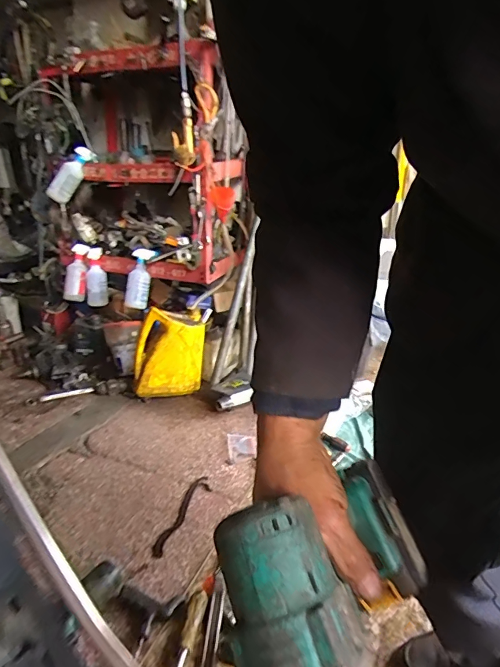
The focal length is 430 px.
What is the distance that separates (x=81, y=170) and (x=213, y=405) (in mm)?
1031

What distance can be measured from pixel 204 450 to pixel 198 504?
220 mm

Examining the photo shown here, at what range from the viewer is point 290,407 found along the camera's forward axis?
294 mm

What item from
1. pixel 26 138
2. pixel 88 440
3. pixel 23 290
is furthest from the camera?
pixel 23 290

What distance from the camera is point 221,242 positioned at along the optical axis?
1686mm

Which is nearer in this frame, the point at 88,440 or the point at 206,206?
the point at 88,440

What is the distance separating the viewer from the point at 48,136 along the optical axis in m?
1.657

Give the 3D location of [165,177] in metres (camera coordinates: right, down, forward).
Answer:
(-0.292, -0.541, 1.477)

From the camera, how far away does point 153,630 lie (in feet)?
2.354

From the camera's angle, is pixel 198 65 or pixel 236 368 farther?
pixel 236 368

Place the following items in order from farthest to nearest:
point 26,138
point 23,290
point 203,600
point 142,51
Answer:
point 23,290 → point 26,138 → point 142,51 → point 203,600

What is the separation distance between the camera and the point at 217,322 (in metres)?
1.710

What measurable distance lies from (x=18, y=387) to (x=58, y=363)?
173 millimetres

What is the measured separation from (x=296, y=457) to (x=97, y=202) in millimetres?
2041

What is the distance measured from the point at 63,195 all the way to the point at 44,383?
703 mm

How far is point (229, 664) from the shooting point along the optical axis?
67.2 centimetres

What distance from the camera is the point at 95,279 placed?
67.33 inches

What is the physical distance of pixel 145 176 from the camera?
1544mm

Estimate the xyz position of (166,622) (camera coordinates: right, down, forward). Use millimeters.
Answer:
(-143, 495, 730)

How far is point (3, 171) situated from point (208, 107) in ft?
4.924

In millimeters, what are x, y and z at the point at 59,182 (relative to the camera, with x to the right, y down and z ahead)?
(-695, -551, 1558)

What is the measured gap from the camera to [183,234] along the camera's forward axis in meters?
1.878

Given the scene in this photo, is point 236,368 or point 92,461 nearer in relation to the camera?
point 92,461
